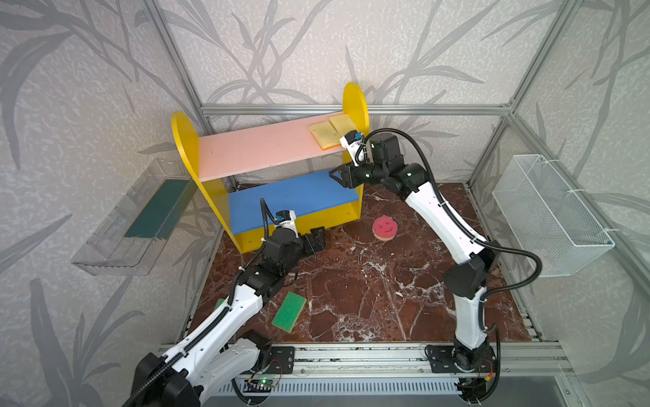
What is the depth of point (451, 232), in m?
0.515
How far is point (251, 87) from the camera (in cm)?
91.8
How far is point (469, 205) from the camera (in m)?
1.159
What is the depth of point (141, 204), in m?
0.705
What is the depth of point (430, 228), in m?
1.072
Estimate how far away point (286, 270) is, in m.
0.619
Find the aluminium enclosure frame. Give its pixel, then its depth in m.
(243, 110), 0.954 m
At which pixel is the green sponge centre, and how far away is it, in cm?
(285, 317), 81.9 cm
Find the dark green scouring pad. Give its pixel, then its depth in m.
(167, 209), 0.652 m
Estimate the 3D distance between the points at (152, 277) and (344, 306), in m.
0.607
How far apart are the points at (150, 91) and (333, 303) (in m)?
0.880
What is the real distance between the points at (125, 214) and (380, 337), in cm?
81.3
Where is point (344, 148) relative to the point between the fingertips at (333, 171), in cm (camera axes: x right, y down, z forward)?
3.2, -5.4, -7.9
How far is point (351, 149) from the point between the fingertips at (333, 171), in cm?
11.0
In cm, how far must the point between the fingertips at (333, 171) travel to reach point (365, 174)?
13.4
